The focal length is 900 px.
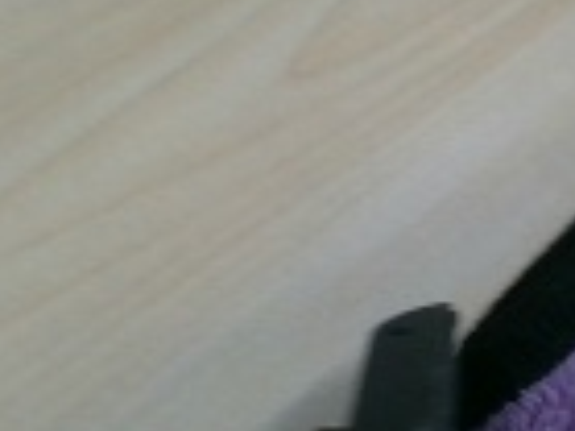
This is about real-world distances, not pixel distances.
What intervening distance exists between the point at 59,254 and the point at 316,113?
43 millimetres

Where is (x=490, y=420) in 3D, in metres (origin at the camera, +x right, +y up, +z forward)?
(0.021, -0.021, 0.089)

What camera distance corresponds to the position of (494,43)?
151 mm

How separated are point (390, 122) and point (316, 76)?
15 mm

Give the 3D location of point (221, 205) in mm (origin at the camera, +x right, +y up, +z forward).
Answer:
(-9, 1, 136)

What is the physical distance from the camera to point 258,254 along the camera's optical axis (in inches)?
5.14

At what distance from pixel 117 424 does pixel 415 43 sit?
0.255ft

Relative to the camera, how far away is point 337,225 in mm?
133

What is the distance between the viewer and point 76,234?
13.5 centimetres

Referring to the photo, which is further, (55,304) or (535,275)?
(55,304)

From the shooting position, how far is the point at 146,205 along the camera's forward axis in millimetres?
137

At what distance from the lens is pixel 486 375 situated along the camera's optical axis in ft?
0.302

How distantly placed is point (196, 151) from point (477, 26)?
0.170 feet

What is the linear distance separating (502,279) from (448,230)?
0.037 feet

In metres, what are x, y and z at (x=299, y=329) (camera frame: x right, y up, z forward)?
(0.002, -0.015, 0.123)

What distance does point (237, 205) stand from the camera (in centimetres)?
13.6

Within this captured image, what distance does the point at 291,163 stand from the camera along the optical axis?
13.9 cm

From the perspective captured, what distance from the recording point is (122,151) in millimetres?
143

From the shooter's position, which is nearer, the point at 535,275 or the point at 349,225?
the point at 535,275

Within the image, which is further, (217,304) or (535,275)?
(217,304)

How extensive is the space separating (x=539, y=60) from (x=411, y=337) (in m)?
0.074
